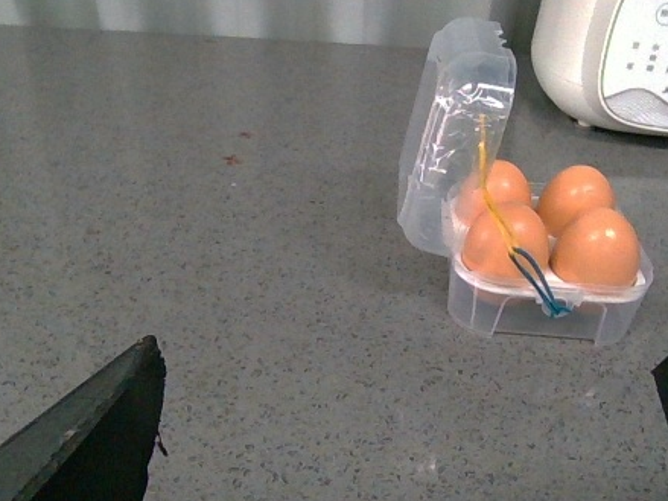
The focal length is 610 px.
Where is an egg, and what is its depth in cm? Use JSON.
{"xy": [595, 252], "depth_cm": 29.2}
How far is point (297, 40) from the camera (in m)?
0.759
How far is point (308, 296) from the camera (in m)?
0.331
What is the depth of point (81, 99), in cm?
56.0
